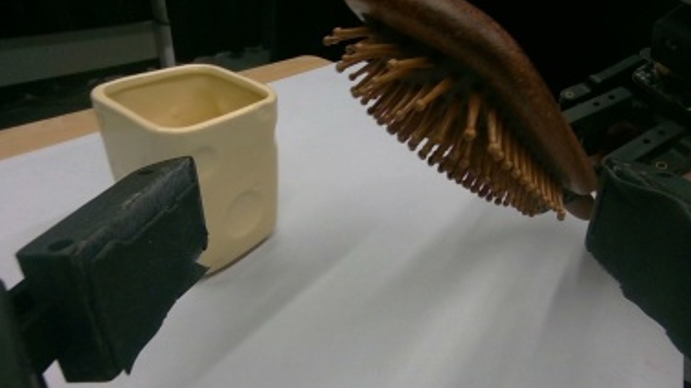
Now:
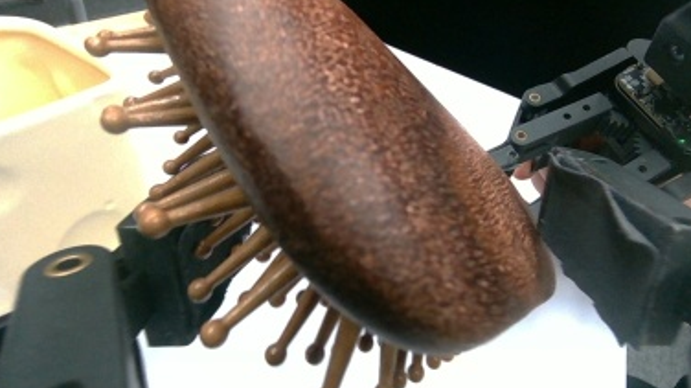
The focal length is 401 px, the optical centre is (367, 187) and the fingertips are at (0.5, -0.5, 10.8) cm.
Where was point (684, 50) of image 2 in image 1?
[675, 41]
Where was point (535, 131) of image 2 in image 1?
[574, 115]
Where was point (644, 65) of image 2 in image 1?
[653, 62]
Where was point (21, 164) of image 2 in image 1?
[219, 146]
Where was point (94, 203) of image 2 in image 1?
[249, 183]
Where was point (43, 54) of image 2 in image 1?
[214, 88]
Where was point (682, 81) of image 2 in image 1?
[680, 64]
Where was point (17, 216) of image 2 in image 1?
[214, 180]
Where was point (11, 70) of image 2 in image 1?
[193, 100]
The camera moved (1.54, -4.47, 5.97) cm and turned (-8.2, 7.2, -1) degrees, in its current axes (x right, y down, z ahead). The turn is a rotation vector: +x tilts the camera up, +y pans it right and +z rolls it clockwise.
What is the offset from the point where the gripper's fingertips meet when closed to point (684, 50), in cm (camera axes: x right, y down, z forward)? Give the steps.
Match in image 1: (675, 41)
Lens distortion: small
Without the rotation = (675, 41) rotated by (8.2, -7.2, 1) degrees = (620, -7)
Parallax in x = 620 - 684 = -64 px
Pixels from centre = 620 - 367 = 253 px
Depth = (focal length * move right - pixels from centre * move ahead) / parallax = (401 * 1.54 - 253 * 5.97) / (-64) = (617.54 - 1510.41) / (-64) = -892.87 / (-64) = 14.0 cm
Right of the camera = (x - centre x) * depth / focal length = (684 - 367) * 14.0 / 401 = 11.1 cm
Down from the camera = (y - centre y) * depth / focal length = (50 - 187) * 14.0 / 401 = -4.8 cm
From the fingertips = (right, down, depth) - fingertips = (11.1, -4.8, 14.0) - (0.5, -0.5, 10.8) = (10.6, -4.3, 3.2) cm
Between the fingers? no
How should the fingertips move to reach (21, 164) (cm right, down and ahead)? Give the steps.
Match in image 1: (219, 146)
Lens distortion: small
Without the rotation = (219, 146) rotated by (8.2, -7.2, 1) degrees = (155, 79)
Parallax in x = 155 - 21 = 134 px
Pixels from centre = 155 - 367 = -212 px
Depth = (focal length * move right - pixels from centre * move ahead) / parallax = (401 * 1.54 - (-212) * 5.97) / 134 = (617.54 - (-1265.64)) / 134 = 1883.18 / 134 = 14.1 cm
Right of the camera ≈ -12.4 cm
Down from the camera ≈ -0.8 cm
From the fingertips = (right, down, depth) - fingertips = (-12.4, -0.8, 14.1) - (0.5, -0.5, 10.8) = (-12.9, -0.3, 3.3) cm
Between the fingers? no
